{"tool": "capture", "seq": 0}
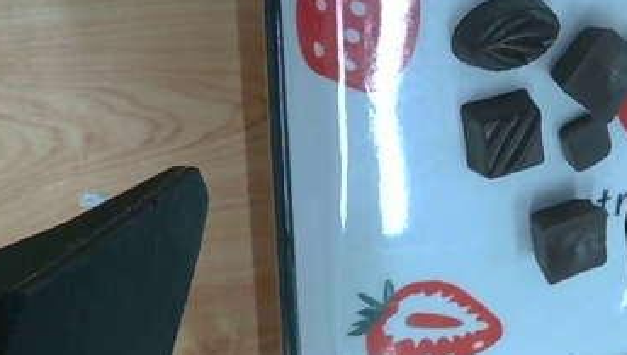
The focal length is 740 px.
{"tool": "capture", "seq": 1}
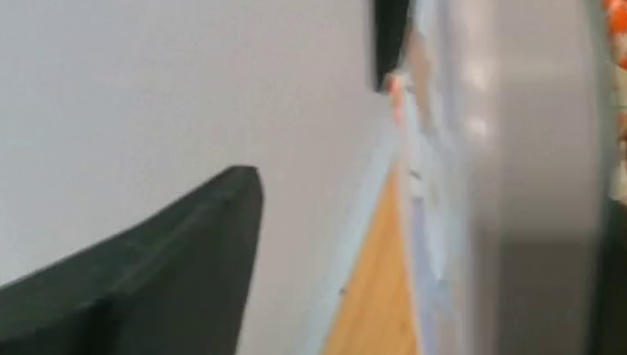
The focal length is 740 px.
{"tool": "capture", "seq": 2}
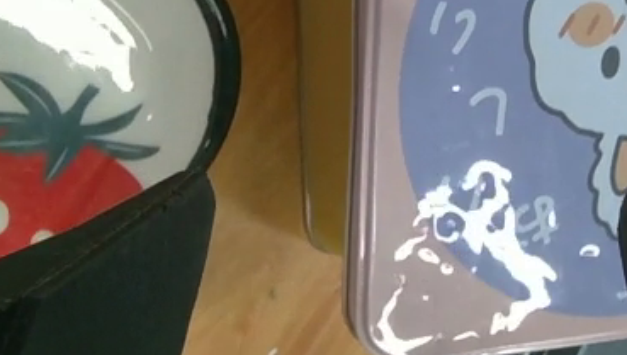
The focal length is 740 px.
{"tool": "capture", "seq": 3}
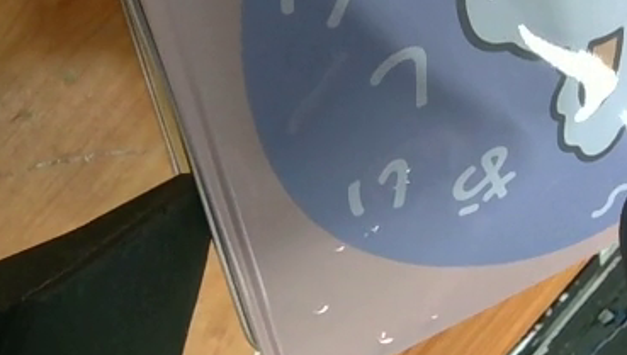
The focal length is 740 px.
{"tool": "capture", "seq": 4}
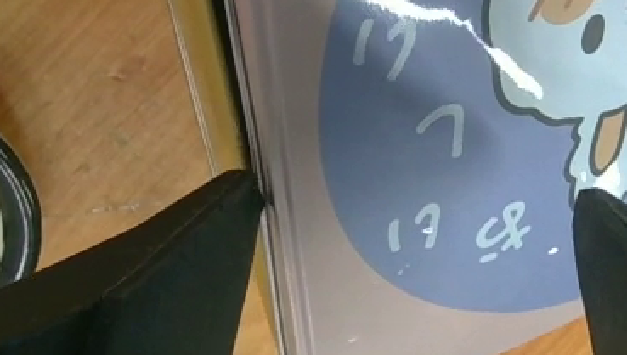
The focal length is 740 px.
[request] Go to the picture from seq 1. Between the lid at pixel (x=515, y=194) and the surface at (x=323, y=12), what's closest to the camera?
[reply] The lid at pixel (x=515, y=194), I think.
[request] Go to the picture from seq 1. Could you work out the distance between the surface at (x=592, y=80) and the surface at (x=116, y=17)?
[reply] It comes to 53.3 cm.
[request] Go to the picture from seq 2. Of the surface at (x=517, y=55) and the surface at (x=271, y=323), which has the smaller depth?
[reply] The surface at (x=517, y=55) is the nearer one.
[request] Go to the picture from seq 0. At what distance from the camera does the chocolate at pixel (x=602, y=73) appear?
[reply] It's about 24.3 cm away.
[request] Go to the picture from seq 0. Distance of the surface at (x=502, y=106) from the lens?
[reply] Approximately 25.3 cm.
